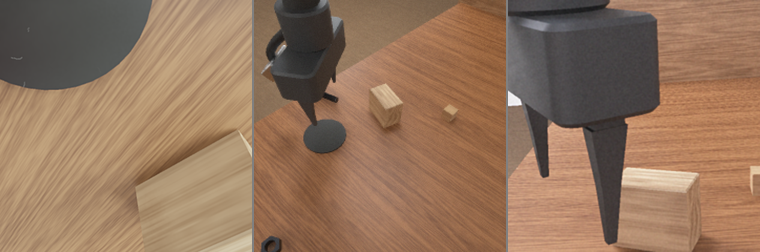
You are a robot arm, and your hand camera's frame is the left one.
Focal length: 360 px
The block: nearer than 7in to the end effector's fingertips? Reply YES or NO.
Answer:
YES.
